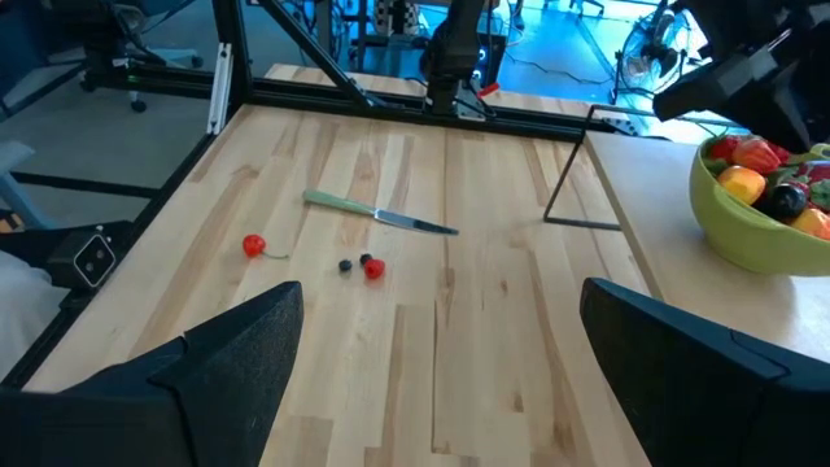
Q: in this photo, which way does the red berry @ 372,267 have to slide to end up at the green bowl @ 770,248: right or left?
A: right
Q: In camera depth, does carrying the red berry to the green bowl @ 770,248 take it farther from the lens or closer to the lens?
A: closer
